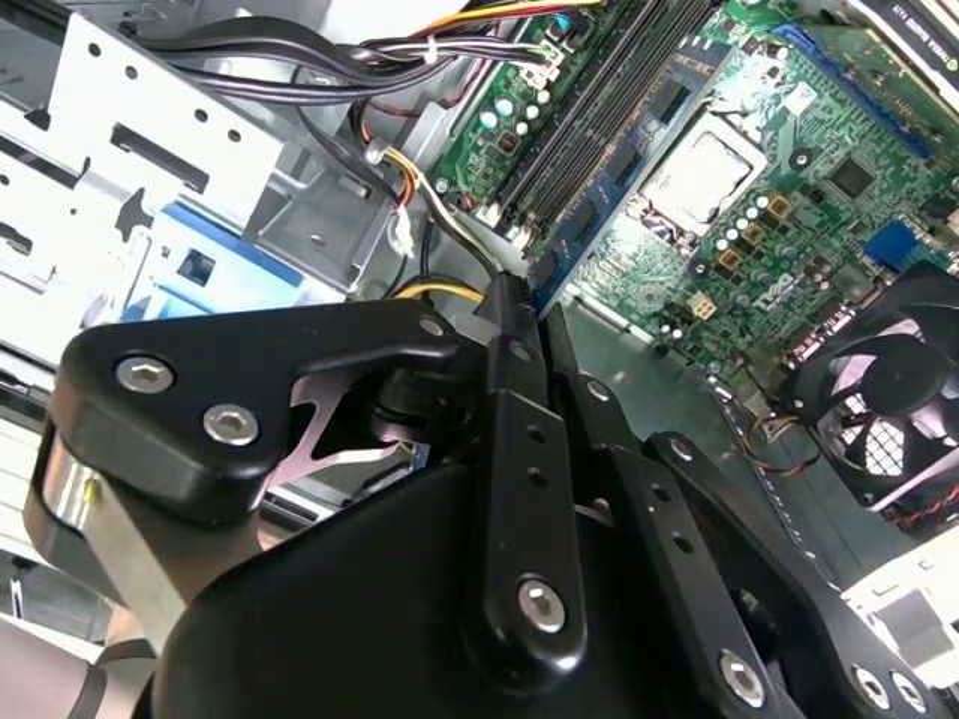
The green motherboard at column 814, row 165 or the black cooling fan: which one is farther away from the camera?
the green motherboard
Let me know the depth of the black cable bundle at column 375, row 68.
approximately 23.6 cm
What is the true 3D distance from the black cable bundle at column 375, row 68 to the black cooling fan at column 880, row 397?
approximately 26.3 cm
